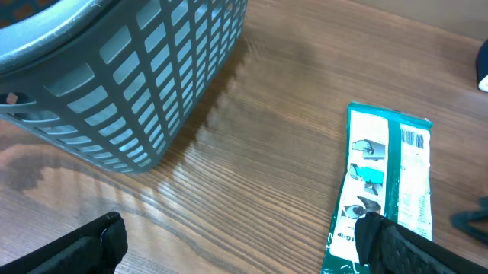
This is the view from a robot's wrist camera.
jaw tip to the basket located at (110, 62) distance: 13.9 centimeters.
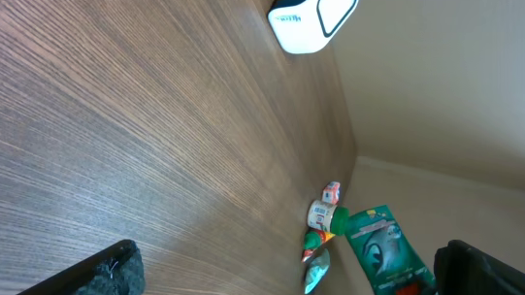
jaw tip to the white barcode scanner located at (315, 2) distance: 37.3 centimeters.
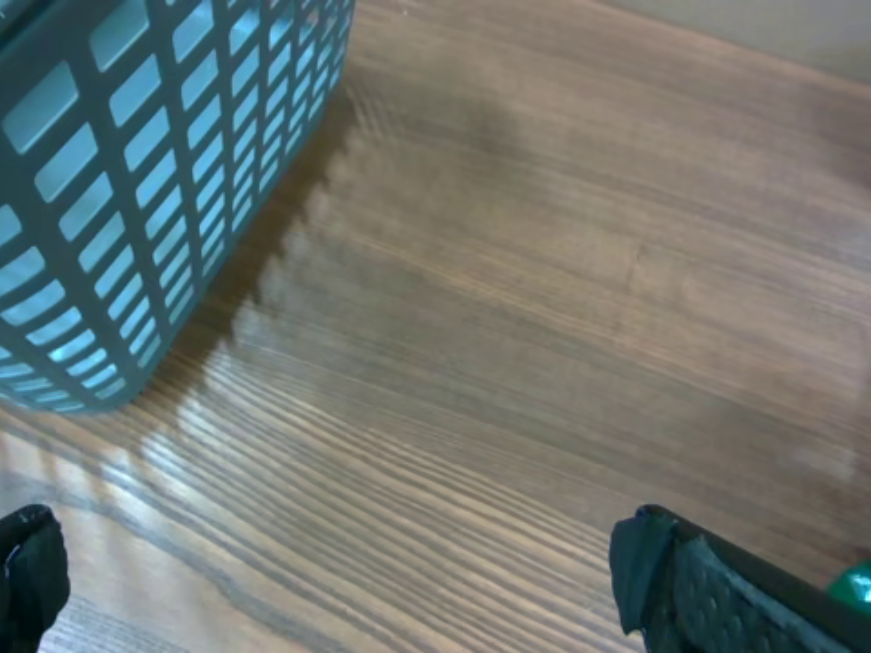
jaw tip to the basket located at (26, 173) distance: 13.8 centimeters.
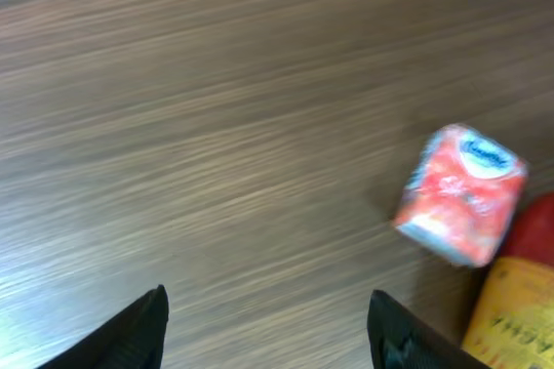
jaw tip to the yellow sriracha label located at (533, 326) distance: 15.8 centimeters.
